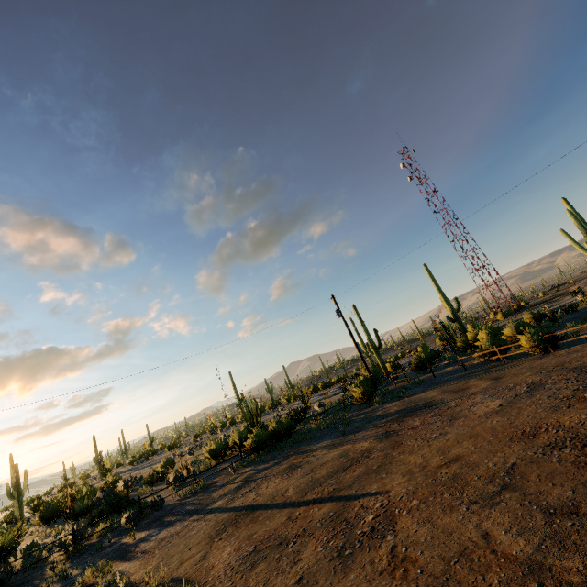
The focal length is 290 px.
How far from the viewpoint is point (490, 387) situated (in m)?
12.4

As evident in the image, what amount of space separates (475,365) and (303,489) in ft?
50.3

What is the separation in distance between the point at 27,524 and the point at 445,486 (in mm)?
47989

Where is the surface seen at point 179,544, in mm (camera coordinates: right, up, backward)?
(-3535, -7766, -9086)

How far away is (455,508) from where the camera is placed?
5102 mm

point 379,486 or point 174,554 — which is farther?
point 174,554

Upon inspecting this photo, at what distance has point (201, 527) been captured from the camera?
972 centimetres

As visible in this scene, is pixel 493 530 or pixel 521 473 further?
pixel 521 473

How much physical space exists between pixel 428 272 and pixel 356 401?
16.2 m

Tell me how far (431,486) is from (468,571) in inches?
97.2

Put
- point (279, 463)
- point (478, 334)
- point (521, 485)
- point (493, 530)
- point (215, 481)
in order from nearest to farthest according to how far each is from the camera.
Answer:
point (493, 530) → point (521, 485) → point (279, 463) → point (215, 481) → point (478, 334)

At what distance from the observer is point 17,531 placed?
20.0 meters

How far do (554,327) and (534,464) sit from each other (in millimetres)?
21757

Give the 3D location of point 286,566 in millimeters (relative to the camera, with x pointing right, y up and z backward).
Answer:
(-131, -5211, -5605)

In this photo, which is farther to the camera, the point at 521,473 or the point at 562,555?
the point at 521,473

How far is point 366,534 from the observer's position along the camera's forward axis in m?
5.54

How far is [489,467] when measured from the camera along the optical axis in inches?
234

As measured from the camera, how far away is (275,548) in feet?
21.2

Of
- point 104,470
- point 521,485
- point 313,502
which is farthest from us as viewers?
point 104,470

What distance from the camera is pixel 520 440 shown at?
6508 millimetres

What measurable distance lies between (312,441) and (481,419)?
9.57 metres

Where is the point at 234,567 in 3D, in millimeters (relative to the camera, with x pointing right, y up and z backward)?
(-1276, -5907, -6332)

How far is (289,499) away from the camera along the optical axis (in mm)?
9016
